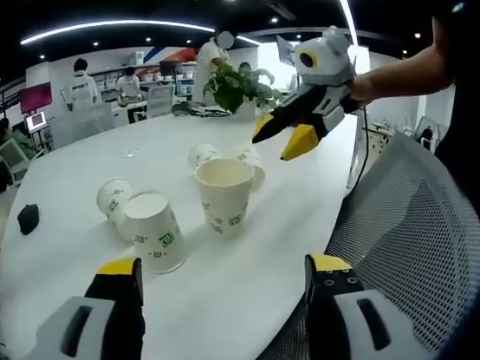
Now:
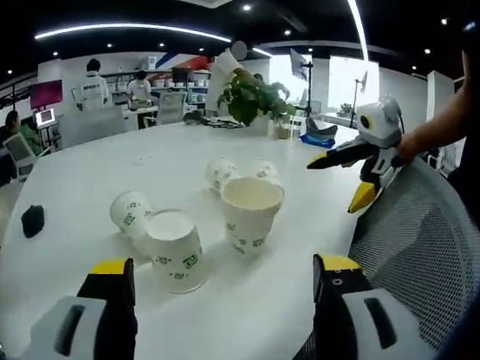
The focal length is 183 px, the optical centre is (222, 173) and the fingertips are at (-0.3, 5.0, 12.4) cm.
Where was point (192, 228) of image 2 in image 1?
[165, 206]
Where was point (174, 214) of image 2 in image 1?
[150, 195]
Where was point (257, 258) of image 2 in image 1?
[236, 236]
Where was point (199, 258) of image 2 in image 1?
[176, 236]
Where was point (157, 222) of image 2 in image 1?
[134, 203]
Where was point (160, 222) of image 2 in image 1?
[137, 203]
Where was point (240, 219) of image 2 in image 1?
[213, 198]
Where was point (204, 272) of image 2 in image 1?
[183, 252]
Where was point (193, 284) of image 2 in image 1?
[173, 264]
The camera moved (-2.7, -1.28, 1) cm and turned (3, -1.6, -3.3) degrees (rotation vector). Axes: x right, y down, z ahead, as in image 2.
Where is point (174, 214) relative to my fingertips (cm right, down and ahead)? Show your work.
Match in image 1: (150, 195)
Lens distortion: too large to triangulate
Depth ≈ 19.1 cm
Right of the camera ≈ -5.2 cm
Down from the camera ≈ 4.5 cm
Offset = (right, down, depth) - fingertips = (-5.2, 4.5, 19.1) - (-0.3, 5.0, 12.4) = (-4.9, -0.5, 6.7) cm
Is that point where the fingertips would close? no
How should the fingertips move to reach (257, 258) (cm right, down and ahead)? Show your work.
Match in image 1: (236, 236)
Lens distortion: too large to triangulate
Depth ≈ 23.3 cm
Right of the camera ≈ 4.9 cm
Down from the camera ≈ 11.8 cm
Offset = (right, down, depth) - fingertips = (4.9, 11.8, 23.3) - (-0.3, 5.0, 12.4) = (5.2, 6.8, 10.9) cm
Is that point where the fingertips would close? no
